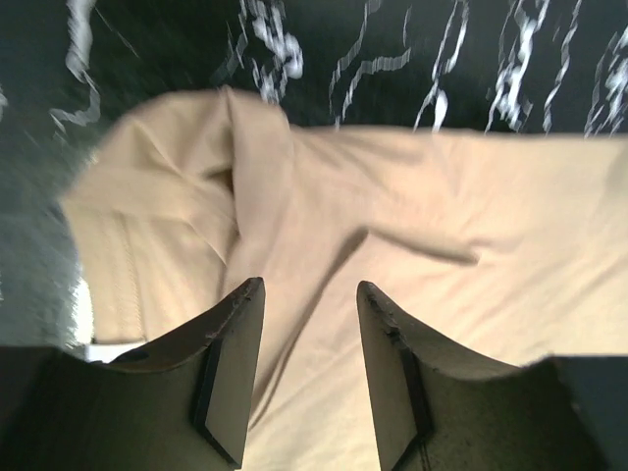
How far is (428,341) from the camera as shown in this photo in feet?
0.282

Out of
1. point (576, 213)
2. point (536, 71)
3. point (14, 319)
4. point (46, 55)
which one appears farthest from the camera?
point (576, 213)

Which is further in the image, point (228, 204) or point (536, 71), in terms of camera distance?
point (536, 71)

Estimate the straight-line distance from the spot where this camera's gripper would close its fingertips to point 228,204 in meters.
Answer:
0.074

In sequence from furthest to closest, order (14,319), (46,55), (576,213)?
(576,213) > (14,319) > (46,55)

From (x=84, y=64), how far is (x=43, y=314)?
5.01 inches

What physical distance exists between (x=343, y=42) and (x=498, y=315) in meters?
0.234

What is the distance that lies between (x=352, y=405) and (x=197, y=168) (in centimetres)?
20.2

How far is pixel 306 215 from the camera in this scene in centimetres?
22.3

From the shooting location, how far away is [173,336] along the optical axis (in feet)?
0.287

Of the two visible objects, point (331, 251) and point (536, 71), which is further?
point (536, 71)

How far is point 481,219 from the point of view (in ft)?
0.874

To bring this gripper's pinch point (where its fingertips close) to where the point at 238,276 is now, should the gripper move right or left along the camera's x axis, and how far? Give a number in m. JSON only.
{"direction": "left", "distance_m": 0.039}

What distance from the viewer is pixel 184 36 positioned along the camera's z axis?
0.608ft

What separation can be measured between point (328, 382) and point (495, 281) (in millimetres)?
148

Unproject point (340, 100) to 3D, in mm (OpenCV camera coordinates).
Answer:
(14, -79, 219)

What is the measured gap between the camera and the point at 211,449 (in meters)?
0.080

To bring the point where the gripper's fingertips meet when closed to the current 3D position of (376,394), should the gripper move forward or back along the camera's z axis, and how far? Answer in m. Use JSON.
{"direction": "back", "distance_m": 0.038}

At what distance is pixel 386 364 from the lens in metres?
0.096

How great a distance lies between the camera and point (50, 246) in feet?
0.624

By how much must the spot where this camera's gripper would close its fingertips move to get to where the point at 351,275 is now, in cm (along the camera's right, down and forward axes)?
(2.5, 0.4, 9.4)

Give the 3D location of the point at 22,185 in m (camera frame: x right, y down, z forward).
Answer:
(-0.139, -0.025, 0.180)

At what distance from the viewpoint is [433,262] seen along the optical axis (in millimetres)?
263

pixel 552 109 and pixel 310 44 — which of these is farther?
pixel 552 109

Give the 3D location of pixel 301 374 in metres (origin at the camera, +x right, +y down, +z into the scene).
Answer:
(-0.009, 0.088, 0.247)

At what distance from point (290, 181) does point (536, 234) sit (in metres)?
0.211

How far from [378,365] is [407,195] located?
6.12 inches
